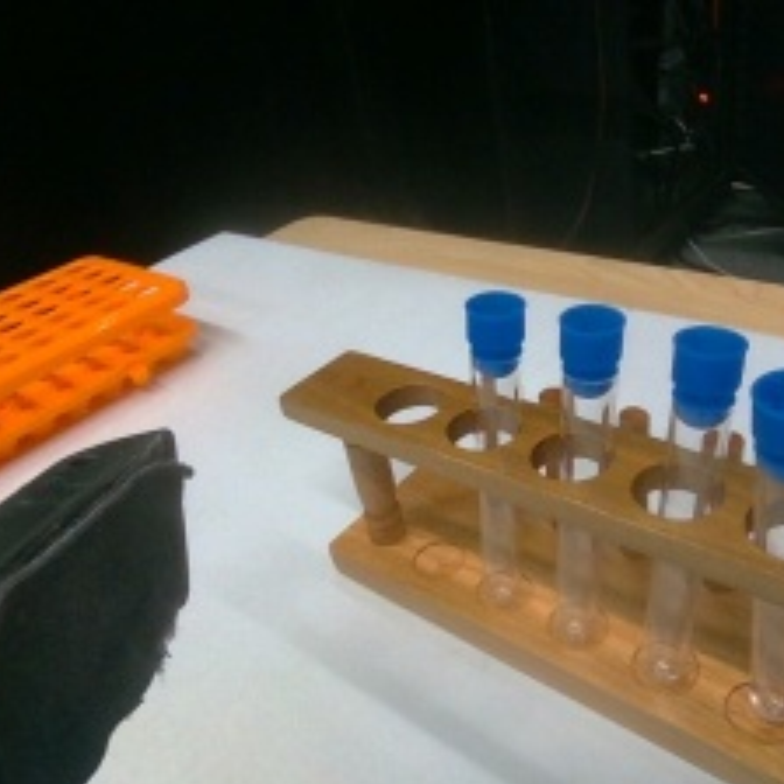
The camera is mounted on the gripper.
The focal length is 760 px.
Tell me the move, in the camera's own directions (left/right, up/down, forward/back), that brings the smooth blue plastic cap near (498, 306) to where the end test tube near (589, 323) is.
right 0.8 inches, down 0.3 inches, back 0.6 inches
width of the smooth blue plastic cap near (498, 306) less than 1.1 inches? Yes or no?
yes
